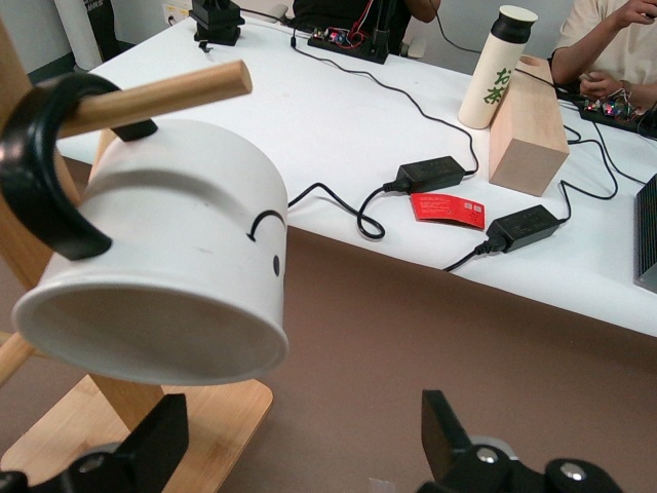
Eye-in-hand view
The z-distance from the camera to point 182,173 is 14.7 centimeters.
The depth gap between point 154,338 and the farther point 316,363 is 23.8 centimeters.
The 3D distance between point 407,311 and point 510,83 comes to 56.1 centimeters.
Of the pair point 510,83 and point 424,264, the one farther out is point 510,83.
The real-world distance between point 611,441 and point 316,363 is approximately 31.2 centimeters.
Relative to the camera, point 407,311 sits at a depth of 47.6 centimeters.
